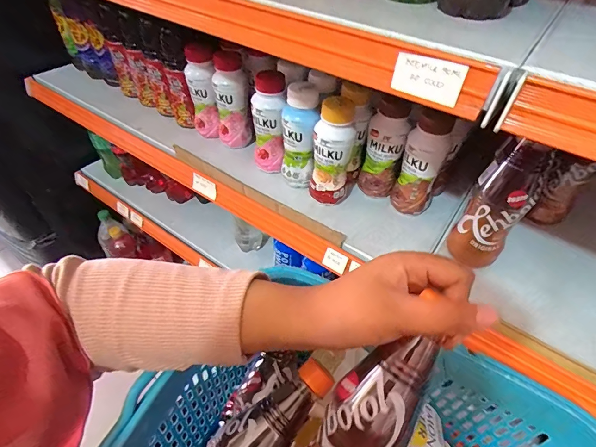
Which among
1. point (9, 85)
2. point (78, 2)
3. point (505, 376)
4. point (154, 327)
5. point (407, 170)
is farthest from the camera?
point (9, 85)

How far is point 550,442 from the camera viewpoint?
33.0 cm

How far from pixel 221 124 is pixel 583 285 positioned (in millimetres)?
539

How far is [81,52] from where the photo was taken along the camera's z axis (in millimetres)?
727

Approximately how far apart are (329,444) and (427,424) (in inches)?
6.92

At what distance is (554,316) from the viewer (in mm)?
382

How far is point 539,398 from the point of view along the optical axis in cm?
31.2

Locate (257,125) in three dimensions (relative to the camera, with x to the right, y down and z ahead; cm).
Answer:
(-5.6, -13.8, 48.4)

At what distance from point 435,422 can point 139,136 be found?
0.613 meters

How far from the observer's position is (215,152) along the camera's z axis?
609 mm

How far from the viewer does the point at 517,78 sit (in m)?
0.221

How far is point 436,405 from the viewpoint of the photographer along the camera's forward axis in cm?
39.3

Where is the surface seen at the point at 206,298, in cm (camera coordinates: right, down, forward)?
(-6.8, 5.6, 25.8)

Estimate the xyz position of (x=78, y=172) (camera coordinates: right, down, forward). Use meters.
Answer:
(-0.600, -0.139, 0.948)

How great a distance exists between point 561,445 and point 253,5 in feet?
1.611

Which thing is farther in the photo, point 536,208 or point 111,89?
point 111,89

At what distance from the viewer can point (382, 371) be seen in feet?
0.771

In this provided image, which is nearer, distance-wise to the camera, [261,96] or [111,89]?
[261,96]

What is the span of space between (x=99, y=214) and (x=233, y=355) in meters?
0.920

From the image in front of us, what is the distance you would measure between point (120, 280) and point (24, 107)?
2.407ft

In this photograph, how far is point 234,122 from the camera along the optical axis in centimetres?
55.1

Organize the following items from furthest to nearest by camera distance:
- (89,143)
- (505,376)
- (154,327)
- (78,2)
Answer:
(89,143), (78,2), (505,376), (154,327)

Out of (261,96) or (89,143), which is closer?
(261,96)
